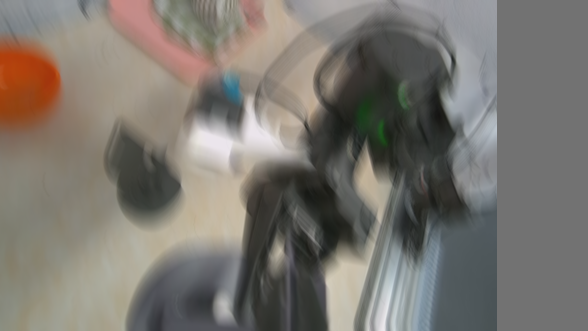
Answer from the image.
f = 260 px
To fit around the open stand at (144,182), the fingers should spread 0.095 metres.
